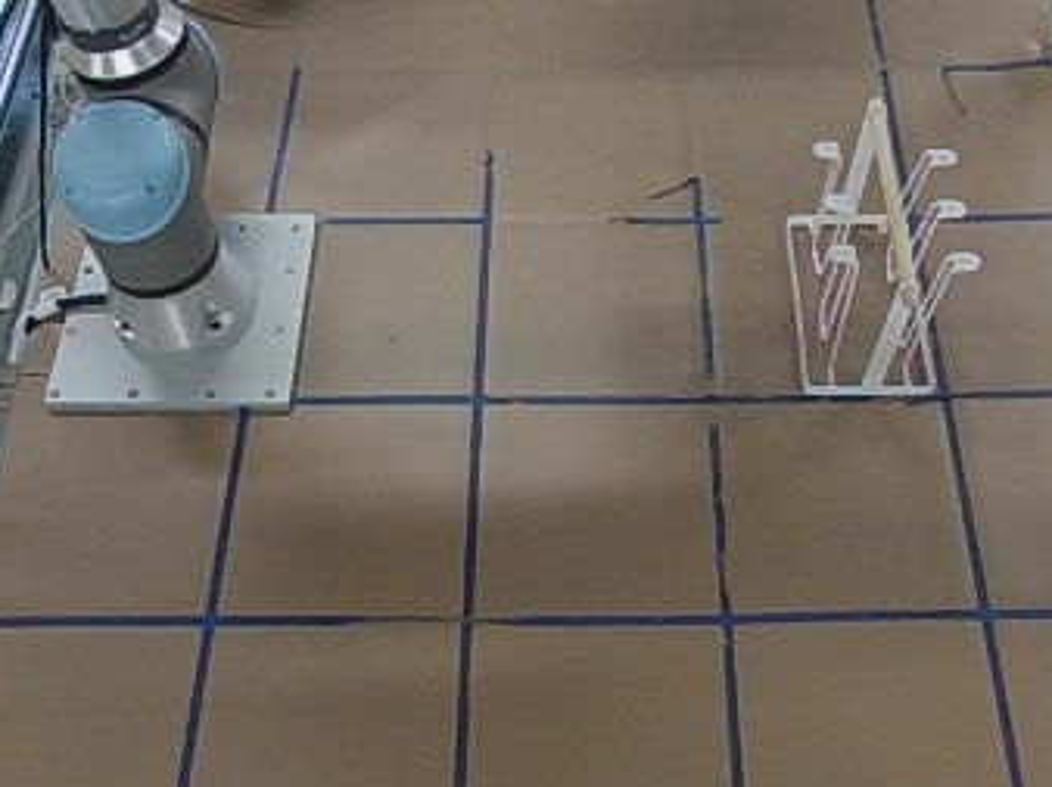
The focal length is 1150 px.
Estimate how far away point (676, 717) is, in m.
1.015
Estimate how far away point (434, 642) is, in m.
1.051
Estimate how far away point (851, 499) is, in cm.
112.0
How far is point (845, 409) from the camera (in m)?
1.170
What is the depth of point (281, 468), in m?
1.142
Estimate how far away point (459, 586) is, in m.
1.079
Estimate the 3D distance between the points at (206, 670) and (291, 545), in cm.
13.7
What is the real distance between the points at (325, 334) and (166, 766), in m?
0.465
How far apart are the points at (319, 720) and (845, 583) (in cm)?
49.6
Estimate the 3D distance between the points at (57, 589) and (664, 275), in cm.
69.0
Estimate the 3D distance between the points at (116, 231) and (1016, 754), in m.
0.925
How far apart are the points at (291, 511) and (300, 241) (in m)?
0.327
